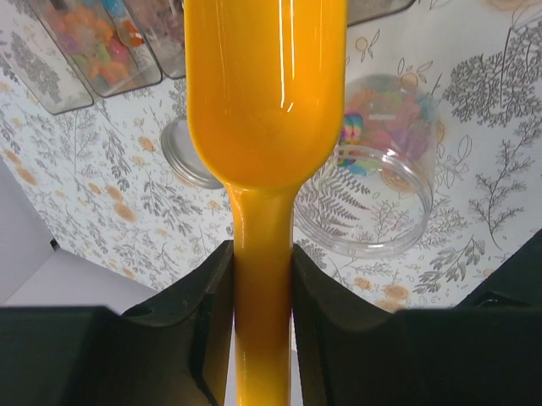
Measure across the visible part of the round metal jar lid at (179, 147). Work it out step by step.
Real span ≈ 7.9 cm
Opposite edges: (167, 125), (202, 187)
Apparent span = √((202 − 167)² + (187 − 125)²) = 71 px
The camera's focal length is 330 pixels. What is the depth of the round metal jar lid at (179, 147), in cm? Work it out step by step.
Depth = focal length × real span / apparent span = 330 × 7.9 / 71 = 36.7 cm
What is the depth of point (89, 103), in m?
0.370
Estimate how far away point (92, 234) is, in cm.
62.1
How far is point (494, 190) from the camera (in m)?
0.259
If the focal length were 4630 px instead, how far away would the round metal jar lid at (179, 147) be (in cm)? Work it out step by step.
Depth = focal length × real span / apparent span = 4630 × 7.9 / 71 = 515.2 cm
